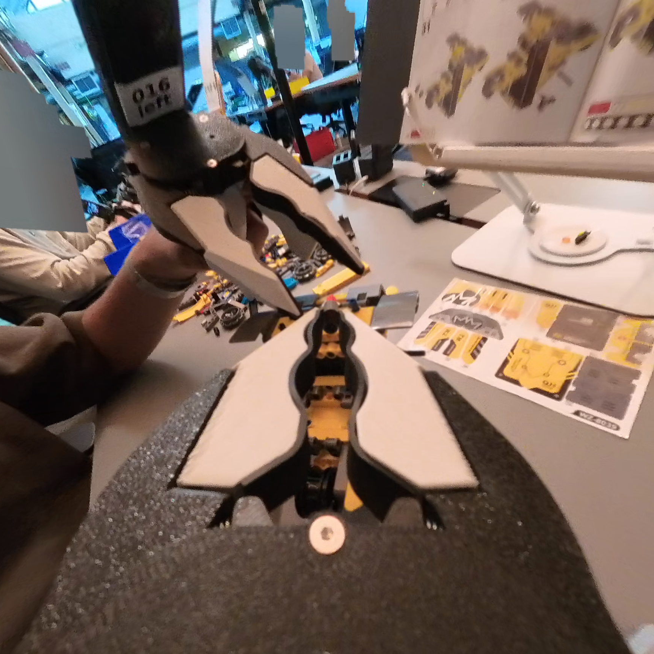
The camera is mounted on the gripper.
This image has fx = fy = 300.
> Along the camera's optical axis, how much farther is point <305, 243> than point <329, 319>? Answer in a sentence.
The offset in depth of point <305, 243> relative to point <329, 319> is 8.2 cm.
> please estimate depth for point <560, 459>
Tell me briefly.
Point <560, 459> appears at a camera distance of 20.6 cm.
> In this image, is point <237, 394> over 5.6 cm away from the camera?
Yes.
